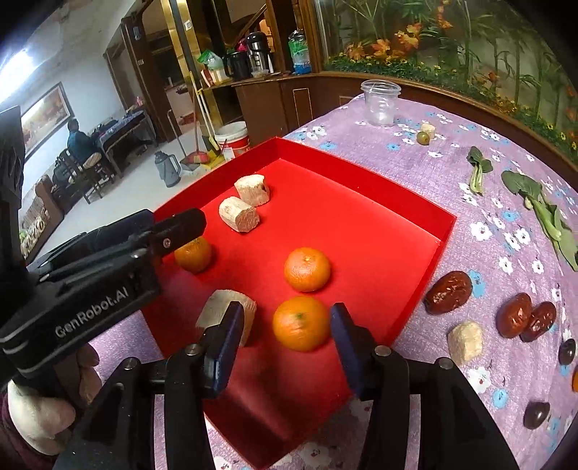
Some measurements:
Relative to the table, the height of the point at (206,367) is 3 inches.
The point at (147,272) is 4 inches above the table.
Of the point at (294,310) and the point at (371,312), the point at (371,312) is lower.
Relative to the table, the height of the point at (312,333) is 1 inch.
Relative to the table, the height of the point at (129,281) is 4 inches.
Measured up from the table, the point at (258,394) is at 0 inches.
